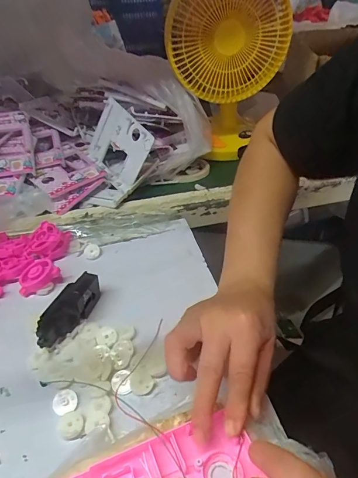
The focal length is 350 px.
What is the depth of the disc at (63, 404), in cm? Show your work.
Edges: (63, 389), (63, 415)
Real size ≈ 2.5 cm
Size in pixels = 415 - 389 = 26 px
Depth = focal length · real size / size in pixels = 350 · 2.5 / 26 = 33.7 cm
